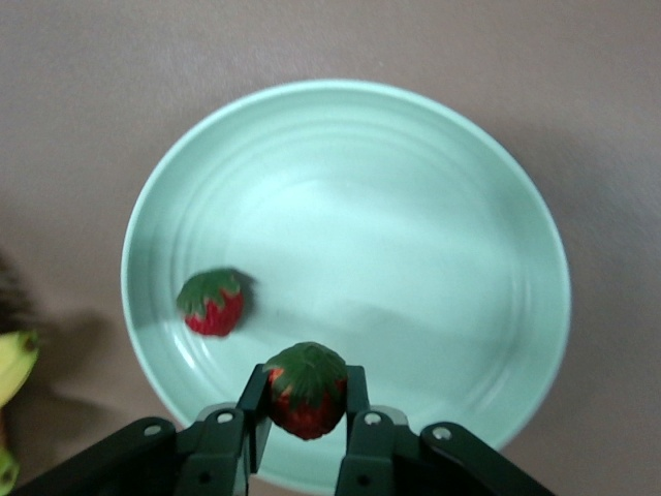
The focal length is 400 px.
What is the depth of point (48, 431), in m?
0.253
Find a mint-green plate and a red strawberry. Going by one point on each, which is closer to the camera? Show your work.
Mint-green plate: pixel (396, 242), depth ≈ 18.6 cm
Red strawberry: pixel (306, 372), depth ≈ 13.8 cm
Compare the depths: 13.8 < 18.6
Answer: red strawberry
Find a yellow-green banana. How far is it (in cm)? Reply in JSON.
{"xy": [19, 350], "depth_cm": 18.0}
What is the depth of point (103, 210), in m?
0.205
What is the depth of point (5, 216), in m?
0.213
